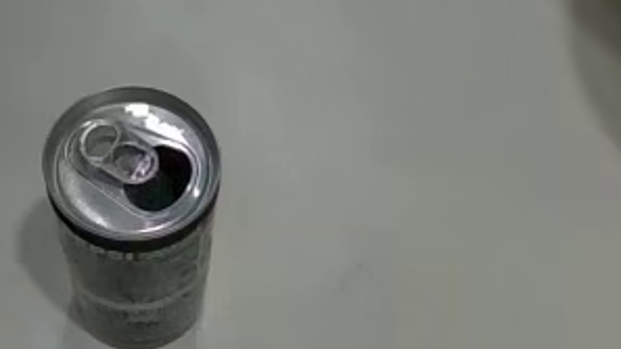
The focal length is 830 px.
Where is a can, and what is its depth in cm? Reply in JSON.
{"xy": [134, 195], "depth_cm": 23.2}
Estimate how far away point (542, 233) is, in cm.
35.7
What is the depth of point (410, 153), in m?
0.368
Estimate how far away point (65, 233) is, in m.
0.239
